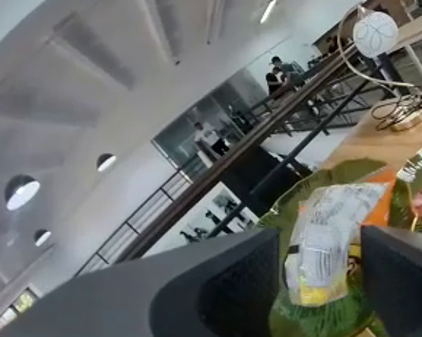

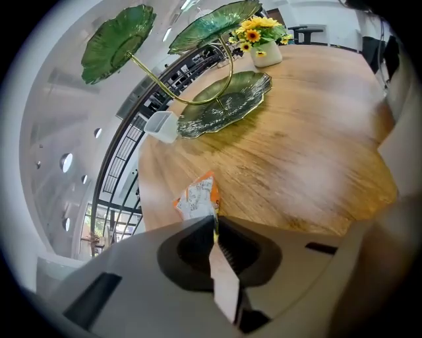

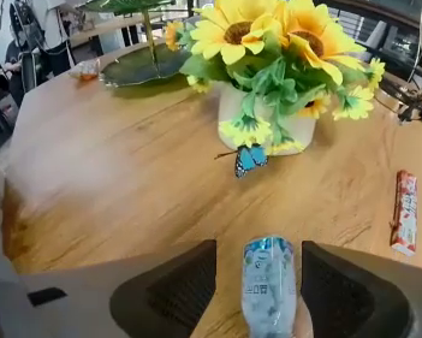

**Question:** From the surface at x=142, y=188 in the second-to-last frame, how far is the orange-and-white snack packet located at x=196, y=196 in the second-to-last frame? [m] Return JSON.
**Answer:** {"estimate_m": 0.31}

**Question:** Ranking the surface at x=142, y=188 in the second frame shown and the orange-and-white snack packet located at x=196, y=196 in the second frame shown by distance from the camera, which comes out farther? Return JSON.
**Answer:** {"estimate": "surface at x=142, y=188 in the second frame shown"}

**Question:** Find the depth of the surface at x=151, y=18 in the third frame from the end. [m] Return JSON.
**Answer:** {"estimate_m": 3.55}

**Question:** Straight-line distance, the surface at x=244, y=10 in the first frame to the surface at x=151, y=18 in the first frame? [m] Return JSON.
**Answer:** {"estimate_m": 2.60}

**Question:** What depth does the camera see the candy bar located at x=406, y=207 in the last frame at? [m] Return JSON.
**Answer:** {"estimate_m": 0.13}

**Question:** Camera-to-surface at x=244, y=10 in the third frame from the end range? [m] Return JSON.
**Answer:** {"estimate_m": 4.80}

